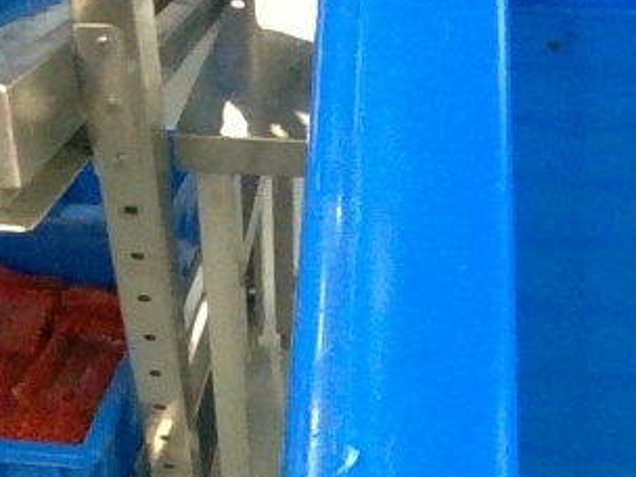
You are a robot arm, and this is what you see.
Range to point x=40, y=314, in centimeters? 112.9 cm
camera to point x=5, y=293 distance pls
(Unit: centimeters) 116.9 cm
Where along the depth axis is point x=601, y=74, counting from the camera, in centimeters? 28.7 cm
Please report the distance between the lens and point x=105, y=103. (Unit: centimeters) 64.0 cm
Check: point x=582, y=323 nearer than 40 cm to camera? yes
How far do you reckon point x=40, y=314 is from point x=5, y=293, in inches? 3.1 in
